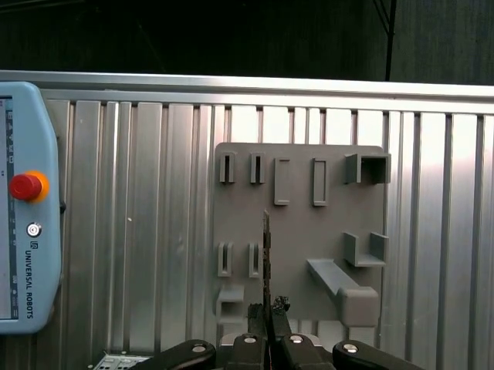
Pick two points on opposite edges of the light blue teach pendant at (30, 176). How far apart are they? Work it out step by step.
Real size ≈ 28.9 cm
Endpoints: (30, 83), (30, 333)
Size in pixels = 333 − 83 = 250 px
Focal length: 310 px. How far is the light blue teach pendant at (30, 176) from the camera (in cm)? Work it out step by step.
Distance from the camera = focal length × real size / size in pixels = 310 × 28.9 / 250 = 35.8 cm
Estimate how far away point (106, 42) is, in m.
1.174
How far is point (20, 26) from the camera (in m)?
1.173
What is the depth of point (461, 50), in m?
1.174
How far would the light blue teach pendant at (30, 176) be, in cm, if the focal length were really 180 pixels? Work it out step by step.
Distance from the camera = focal length × real size / size in pixels = 180 × 28.9 / 250 = 20.8 cm
